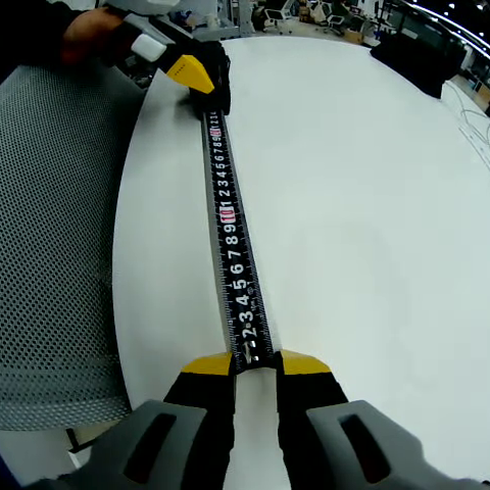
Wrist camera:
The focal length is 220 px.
How much jaw opening does the black tape measure located at (240, 296) require in cm?
=> 2.4 cm
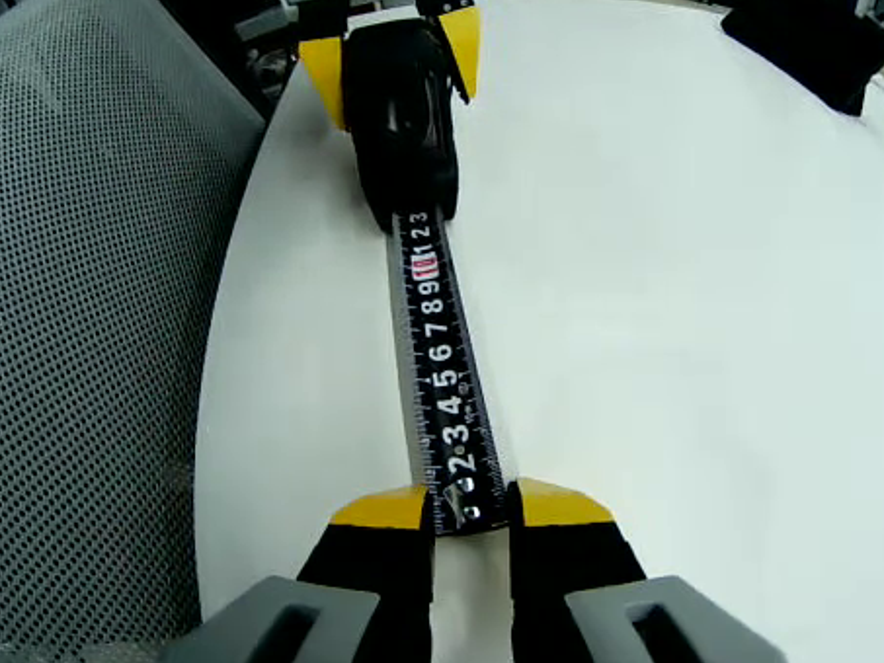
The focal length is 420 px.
How much jaw opening does the tape measure located at (459, 467) require in cm?
=> 2.6 cm
